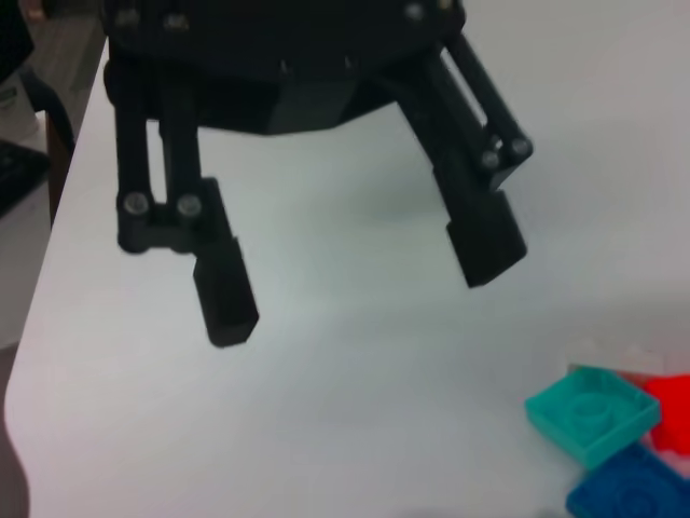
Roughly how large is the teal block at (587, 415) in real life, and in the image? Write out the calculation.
Real size ~ 3.4 cm
Edges: (551, 440), (634, 385)
Apparent size = sqrt((634 - 551)**2 + (440 - 385)**2) = 100 px
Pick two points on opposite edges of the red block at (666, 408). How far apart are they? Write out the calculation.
Real size ~ 2.4 cm
Edges: (666, 378), (666, 449)
Apparent size = 449 - 378 = 71 px
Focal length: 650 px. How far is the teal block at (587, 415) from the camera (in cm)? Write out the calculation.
Distance = focal length * real size / apparent size = 650 * 3.4 / 100 = 22.1 cm
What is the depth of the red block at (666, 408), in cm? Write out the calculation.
Distance = focal length * real size / apparent size = 650 * 2.4 / 71 = 22.0 cm
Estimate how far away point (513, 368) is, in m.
0.255
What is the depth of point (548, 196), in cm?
31.0
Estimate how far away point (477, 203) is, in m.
0.154
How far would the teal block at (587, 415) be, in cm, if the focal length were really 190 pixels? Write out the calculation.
Distance = focal length * real size / apparent size = 190 * 3.4 / 100 = 6.5 cm
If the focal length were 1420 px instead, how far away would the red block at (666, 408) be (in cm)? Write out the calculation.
Distance = focal length * real size / apparent size = 1420 * 2.4 / 71 = 48.0 cm
